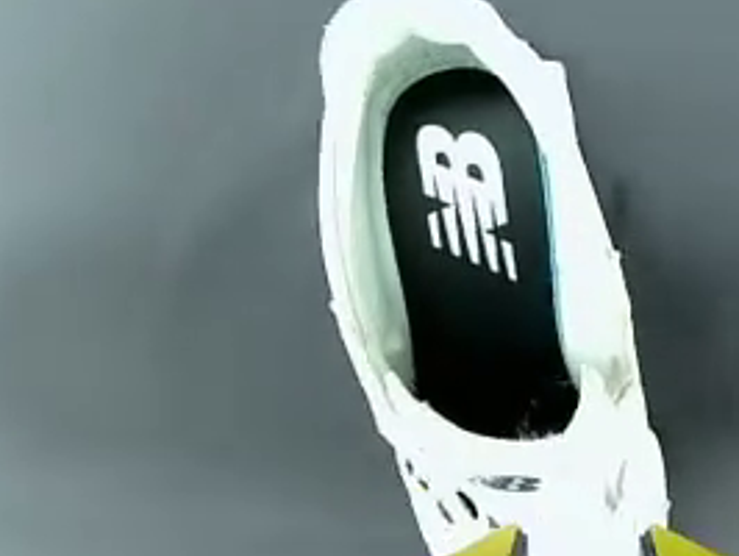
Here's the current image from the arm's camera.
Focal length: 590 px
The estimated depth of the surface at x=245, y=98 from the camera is 27.2 cm.
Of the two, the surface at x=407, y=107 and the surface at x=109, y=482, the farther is the surface at x=109, y=482.
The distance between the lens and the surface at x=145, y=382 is 30.6 cm.
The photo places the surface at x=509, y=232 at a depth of 20.0 cm.
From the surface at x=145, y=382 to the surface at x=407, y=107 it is 20.7 cm.
